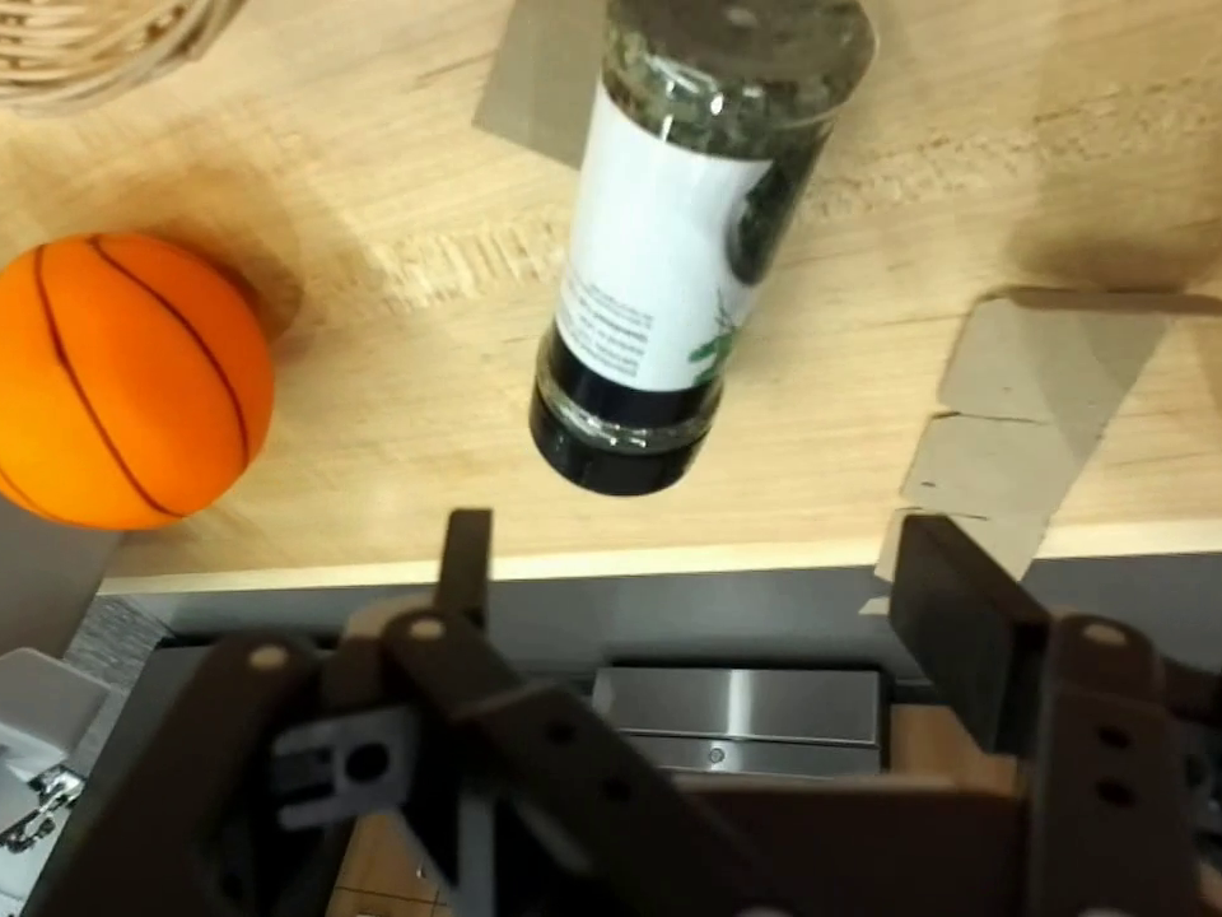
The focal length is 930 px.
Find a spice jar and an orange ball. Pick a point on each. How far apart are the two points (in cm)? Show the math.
Spice jar: pixel (661, 243), depth: about 17.8 cm
Orange ball: pixel (110, 383), depth: about 23.8 cm
Gap across the image: about 13.4 cm
Depth gap = 23.8 - 17.8 = 6.0 cm
Total distance = sqrt(gap across the image^2 + depth gap^2) = sqrt(13.4^2 + 6.0^2) = 14.7 cm
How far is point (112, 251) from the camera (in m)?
0.255
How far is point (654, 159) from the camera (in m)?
0.166
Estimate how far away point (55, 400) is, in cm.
23.5
